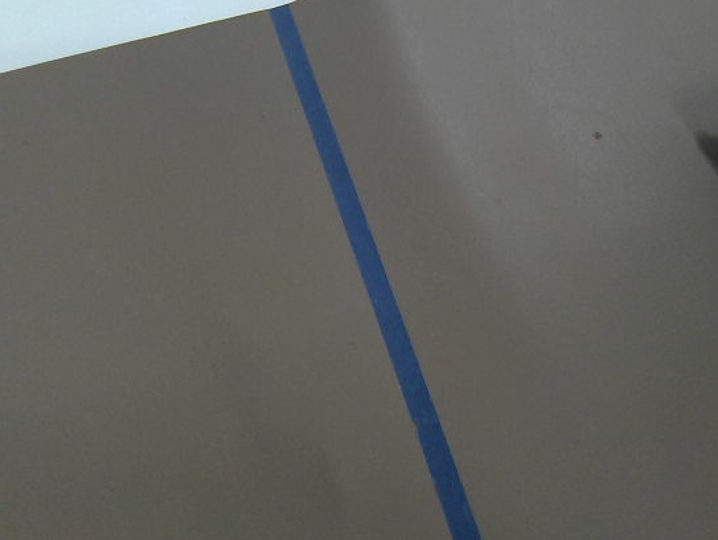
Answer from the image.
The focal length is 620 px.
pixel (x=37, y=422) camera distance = 0.240 m
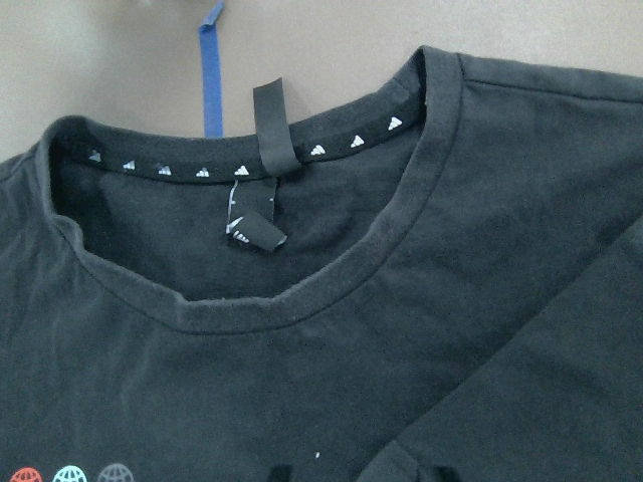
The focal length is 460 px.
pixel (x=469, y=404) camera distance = 0.185 m
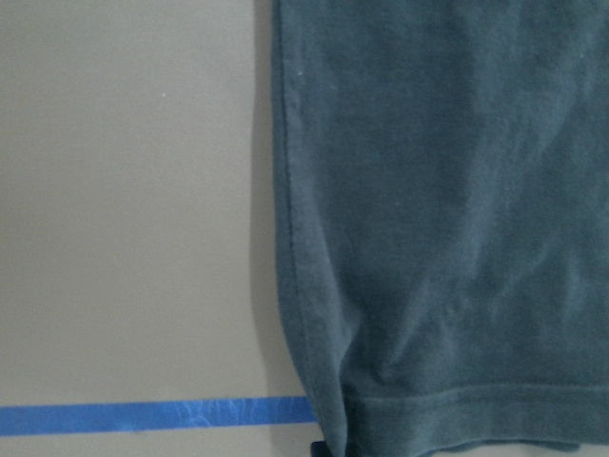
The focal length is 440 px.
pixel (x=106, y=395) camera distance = 0.147 m
